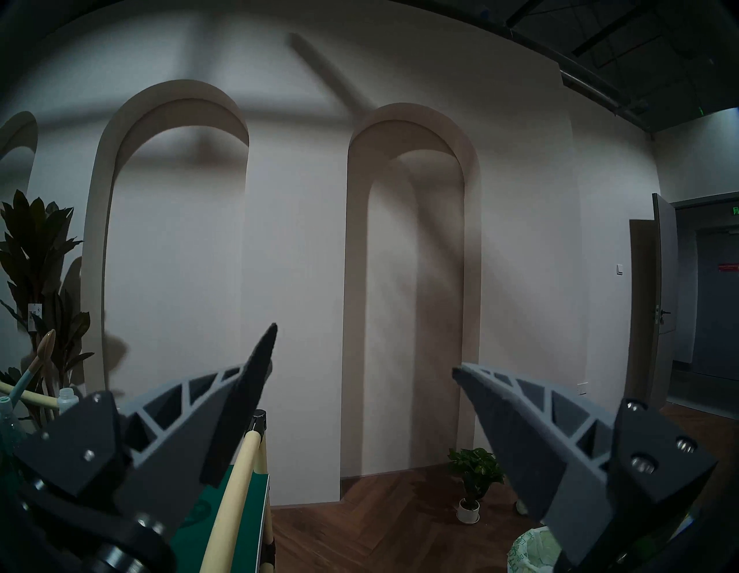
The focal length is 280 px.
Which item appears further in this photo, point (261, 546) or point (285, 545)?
point (285, 545)

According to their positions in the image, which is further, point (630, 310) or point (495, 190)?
point (630, 310)

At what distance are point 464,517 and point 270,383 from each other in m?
1.17

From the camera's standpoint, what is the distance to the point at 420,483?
1559 mm

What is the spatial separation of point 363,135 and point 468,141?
0.64 metres

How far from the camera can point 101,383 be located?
49.20 inches

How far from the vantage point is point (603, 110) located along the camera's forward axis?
7.407ft

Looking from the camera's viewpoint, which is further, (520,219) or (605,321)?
(605,321)

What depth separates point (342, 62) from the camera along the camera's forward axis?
56.08 inches

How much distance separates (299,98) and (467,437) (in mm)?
2146

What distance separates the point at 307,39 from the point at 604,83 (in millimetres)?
2834

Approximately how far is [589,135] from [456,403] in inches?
102.55

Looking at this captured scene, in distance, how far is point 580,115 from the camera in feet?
7.06

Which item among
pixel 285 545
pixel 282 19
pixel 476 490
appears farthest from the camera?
pixel 282 19

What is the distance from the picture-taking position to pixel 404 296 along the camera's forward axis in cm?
169.9

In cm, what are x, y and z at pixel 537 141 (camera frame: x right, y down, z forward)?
(117.2, -98.4, 173.7)

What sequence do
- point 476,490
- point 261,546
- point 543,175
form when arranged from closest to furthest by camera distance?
point 261,546, point 476,490, point 543,175

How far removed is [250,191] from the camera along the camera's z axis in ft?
4.32

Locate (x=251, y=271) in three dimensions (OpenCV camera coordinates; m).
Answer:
(-0.544, -0.072, 1.319)

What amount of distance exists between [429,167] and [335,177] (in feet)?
2.25

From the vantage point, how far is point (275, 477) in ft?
4.38

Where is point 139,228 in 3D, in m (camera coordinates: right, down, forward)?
(-1.205, -0.310, 1.354)

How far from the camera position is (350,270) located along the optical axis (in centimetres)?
162.4
